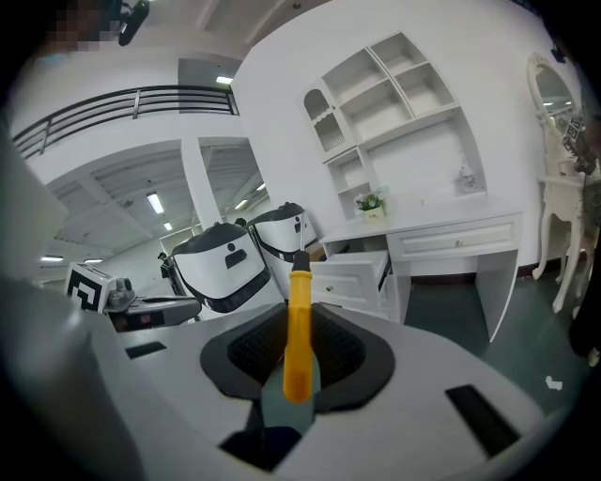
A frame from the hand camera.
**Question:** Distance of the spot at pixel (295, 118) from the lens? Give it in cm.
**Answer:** 125.5 cm

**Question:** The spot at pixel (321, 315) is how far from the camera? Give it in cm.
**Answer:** 8.6 cm

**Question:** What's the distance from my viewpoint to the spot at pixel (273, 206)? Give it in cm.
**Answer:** 199.4 cm

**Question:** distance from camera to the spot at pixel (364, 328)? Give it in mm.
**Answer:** 64 mm

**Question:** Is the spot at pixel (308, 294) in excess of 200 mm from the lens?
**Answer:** No

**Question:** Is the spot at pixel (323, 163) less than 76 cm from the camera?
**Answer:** No

